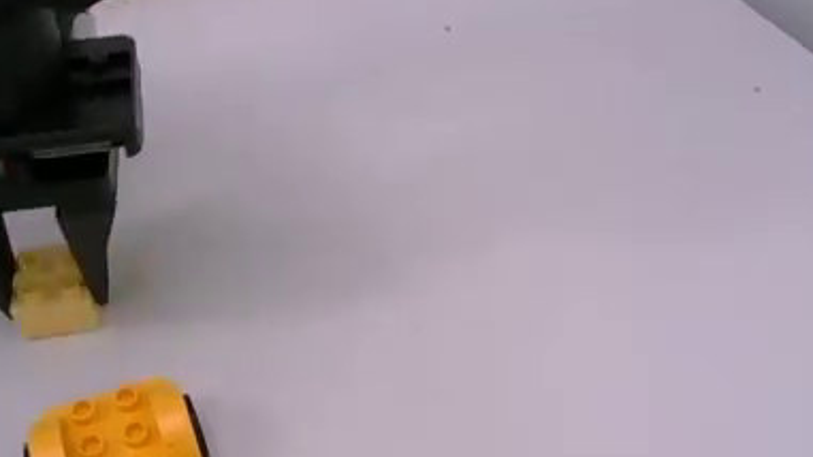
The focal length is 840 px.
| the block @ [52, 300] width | 0.03 m |
